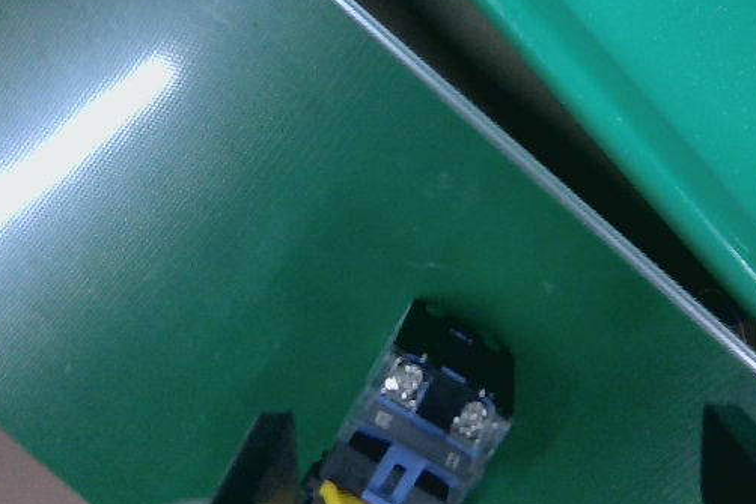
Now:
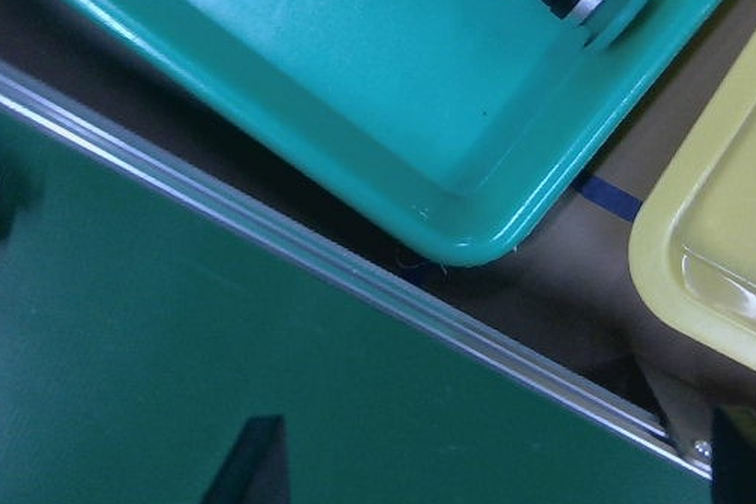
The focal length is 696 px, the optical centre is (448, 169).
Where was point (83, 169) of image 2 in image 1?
[442, 121]
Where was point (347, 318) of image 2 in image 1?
[726, 390]
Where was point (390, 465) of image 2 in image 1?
out of view
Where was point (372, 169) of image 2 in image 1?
[713, 201]
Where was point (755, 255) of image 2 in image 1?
out of view
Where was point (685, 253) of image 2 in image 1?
out of view
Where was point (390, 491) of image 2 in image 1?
out of view
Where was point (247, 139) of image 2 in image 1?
[549, 132]
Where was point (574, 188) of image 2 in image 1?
out of view
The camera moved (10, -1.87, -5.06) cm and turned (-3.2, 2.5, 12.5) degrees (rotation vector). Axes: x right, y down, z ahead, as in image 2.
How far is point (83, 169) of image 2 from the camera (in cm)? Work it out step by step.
Match in image 1: (442, 121)
Lens distortion: small
Corrected for the turn = (442, 121) rotated by (3.2, -2.5, -12.5) degrees = (397, 88)
Shift in x = 397 − 83 = 314 px
Pixels from centre = 397 − 448 = -51 px
Depth = (focal length × move right − pixels from centre × move ahead) ÷ shift = (696 × 10 − (-51) × (-5.06)) ÷ 314 = (6960 − 258.06) ÷ 314 = 6701.94 ÷ 314 = 21.3 cm
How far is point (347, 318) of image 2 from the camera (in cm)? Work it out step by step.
Match in image 1: (726, 390)
Lens distortion: small
Corrected for the turn = (726, 390) rotated by (3.2, -2.5, -12.5) degrees = (724, 285)
Shift in x = 724 − 347 = 377 px
Pixels from centre = 724 − 448 = 276 px
Depth = (focal length × move right − pixels from centre × move ahead) ÷ shift = (696 × 10 − 276 × (-5.06)) ÷ 377 = (6960 − (-1396.56)) ÷ 377 = 8356.56 ÷ 377 = 22.2 cm
